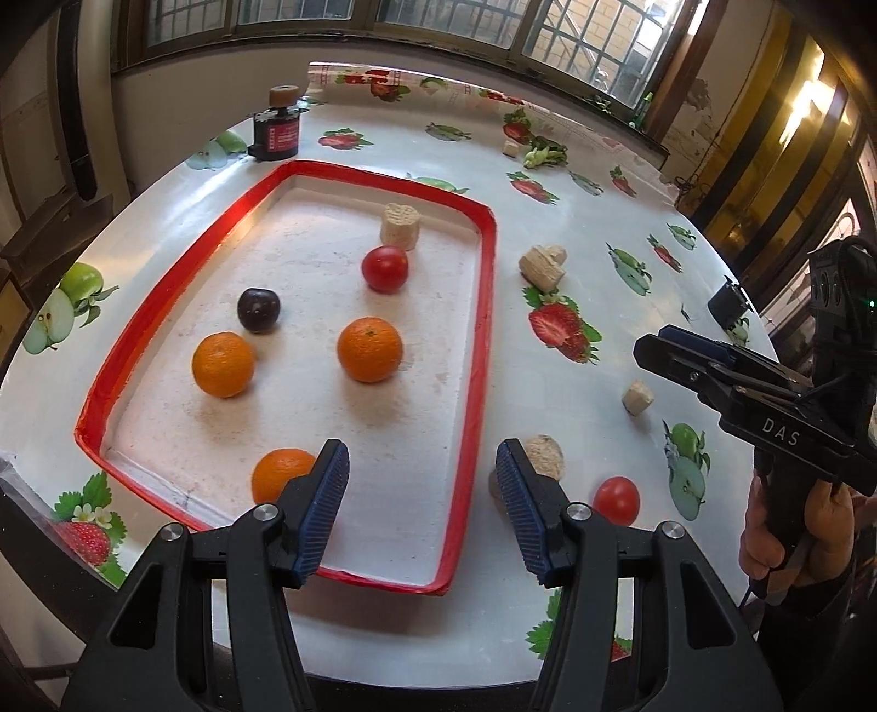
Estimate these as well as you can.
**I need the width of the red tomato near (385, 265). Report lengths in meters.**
0.031

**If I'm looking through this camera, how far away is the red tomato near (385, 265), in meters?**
0.215

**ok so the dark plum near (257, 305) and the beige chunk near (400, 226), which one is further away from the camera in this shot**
beige chunk

